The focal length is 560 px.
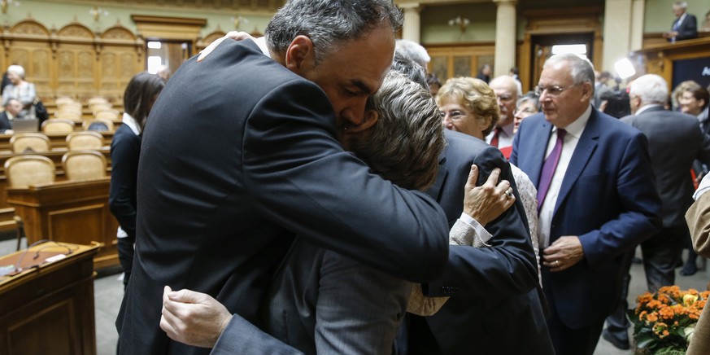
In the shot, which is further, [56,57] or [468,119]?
[56,57]

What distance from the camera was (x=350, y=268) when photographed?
934mm

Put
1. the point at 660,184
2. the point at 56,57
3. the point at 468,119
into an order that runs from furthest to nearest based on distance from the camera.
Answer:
the point at 56,57 > the point at 660,184 > the point at 468,119

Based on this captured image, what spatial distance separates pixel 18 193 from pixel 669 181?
5.01m

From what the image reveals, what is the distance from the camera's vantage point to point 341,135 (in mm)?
1064

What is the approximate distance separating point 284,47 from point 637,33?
1346 centimetres

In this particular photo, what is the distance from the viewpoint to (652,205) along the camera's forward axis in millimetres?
2438

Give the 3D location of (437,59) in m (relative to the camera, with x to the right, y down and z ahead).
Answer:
(2.21, -3.18, 15.07)

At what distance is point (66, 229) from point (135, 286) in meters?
3.85

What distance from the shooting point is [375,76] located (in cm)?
103

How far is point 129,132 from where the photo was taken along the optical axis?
9.25ft

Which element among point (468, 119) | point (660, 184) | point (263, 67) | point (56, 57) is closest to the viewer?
point (263, 67)

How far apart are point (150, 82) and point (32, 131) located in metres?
6.14

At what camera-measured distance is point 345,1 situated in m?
1.00

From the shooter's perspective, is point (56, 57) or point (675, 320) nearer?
point (675, 320)

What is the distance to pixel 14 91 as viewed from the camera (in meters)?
9.33

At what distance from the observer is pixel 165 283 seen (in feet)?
3.40

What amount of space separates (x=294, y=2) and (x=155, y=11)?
1503 centimetres

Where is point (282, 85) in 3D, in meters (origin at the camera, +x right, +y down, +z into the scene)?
(-0.11, -0.14, 0.88)

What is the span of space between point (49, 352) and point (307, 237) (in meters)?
2.32

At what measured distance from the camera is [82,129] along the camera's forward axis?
962 cm

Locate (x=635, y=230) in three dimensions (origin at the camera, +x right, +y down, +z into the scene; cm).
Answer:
(119, 22, 238)

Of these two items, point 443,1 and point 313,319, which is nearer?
point 313,319
